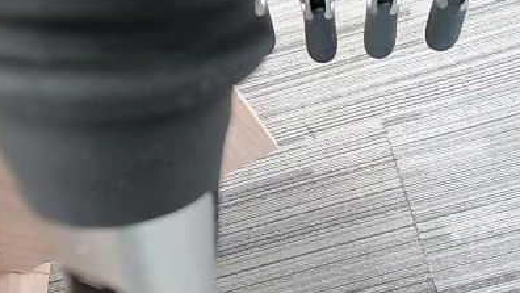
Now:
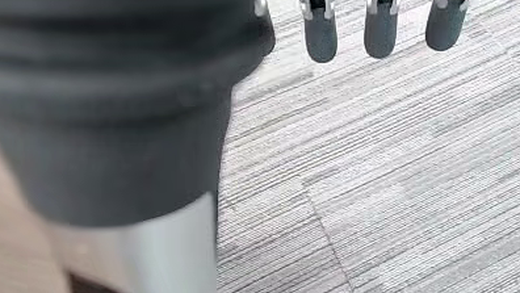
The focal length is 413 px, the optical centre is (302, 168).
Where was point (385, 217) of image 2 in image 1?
[464, 170]
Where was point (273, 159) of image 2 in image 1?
[357, 95]
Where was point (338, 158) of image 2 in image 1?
[423, 103]
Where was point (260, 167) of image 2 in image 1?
[343, 100]
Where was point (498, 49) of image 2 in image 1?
out of view
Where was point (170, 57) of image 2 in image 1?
on the gripper
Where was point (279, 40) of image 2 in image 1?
out of view
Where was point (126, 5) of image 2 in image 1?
on the gripper
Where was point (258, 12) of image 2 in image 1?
on the gripper
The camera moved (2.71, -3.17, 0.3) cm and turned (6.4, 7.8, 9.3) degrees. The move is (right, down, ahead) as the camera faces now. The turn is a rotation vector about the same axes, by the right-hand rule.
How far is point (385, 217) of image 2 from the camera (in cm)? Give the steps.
Same point in image 1: (464, 170)
Lens distortion: small
Without the rotation = (464, 170) rotated by (-6.4, -7.8, -9.3) degrees = (405, 194)
Disparity in y = 194 - 217 = -23 px
Pixels from centre = 194 - 168 = 26 px
Depth = (focal length · move down - pixels from centre · move ahead) / disparity = (413 · (-3.17) - 26 · 0.3) / (-23) = (-1309.21 - 7.8) / (-23) = -1317.01 / (-23) = 57.3 cm
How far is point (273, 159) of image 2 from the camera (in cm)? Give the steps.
Same point in image 1: (357, 95)
Lens distortion: small
Without the rotation = (357, 95) rotated by (-6.4, -7.8, -9.3) degrees = (292, 139)
Disparity in y = 139 - 159 = -20 px
Pixels from centre = 139 - 168 = -29 px
Depth = (focal length · move down - pixels from centre · move ahead) / disparity = (413 · (-3.17) - (-29) · 0.3) / (-20) = (-1309.21 - (-8.7)) / (-20) = -1300.51 / (-20) = 65.0 cm
